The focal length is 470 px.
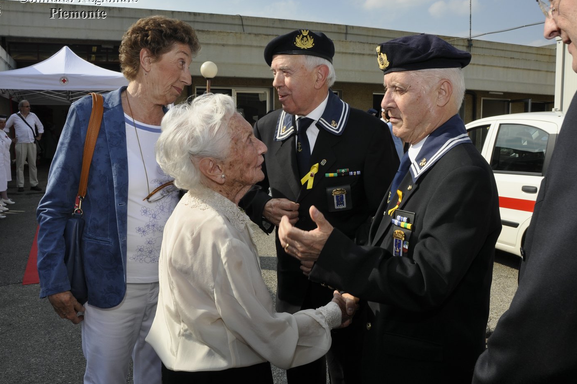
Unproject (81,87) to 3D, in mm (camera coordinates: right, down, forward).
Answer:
(-4971, -2518, 11496)

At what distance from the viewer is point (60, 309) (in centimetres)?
221

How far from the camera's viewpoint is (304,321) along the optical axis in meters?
1.80

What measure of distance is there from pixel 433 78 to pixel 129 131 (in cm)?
148

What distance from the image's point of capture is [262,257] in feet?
22.6

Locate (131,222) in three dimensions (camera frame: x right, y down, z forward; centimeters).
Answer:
(-76, 15, 232)

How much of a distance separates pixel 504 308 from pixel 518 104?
19195 millimetres

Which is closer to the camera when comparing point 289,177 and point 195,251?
point 195,251

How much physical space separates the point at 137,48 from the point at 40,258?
1.14 m

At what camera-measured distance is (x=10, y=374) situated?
11.6 ft

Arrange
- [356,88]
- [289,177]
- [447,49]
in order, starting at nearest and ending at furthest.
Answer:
[447,49] → [289,177] → [356,88]

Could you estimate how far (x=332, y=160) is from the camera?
2607 mm

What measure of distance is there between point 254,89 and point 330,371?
15671 millimetres

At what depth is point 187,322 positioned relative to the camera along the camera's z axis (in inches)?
64.1

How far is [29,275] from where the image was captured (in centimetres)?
608

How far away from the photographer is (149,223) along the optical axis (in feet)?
7.67

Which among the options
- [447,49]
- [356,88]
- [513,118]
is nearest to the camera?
[447,49]

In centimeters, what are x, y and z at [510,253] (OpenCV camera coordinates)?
(318, 87, 672)

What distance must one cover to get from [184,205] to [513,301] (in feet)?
3.83

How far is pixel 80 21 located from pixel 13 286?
46.4 feet

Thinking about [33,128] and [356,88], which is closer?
[33,128]

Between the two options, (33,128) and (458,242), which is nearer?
(458,242)

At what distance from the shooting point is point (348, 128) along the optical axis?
268 cm
